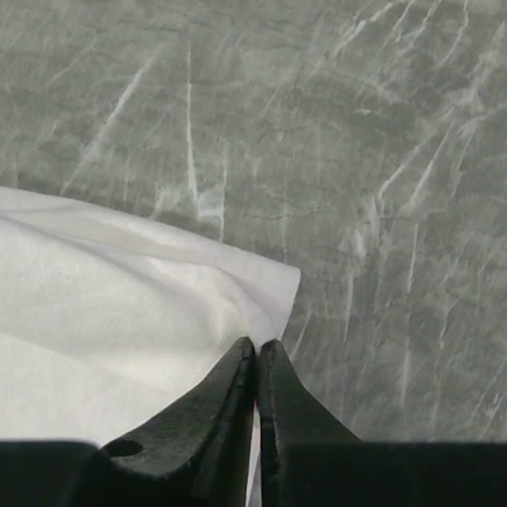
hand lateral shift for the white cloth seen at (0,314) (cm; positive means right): -7.4
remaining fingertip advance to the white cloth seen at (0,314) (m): 0.009
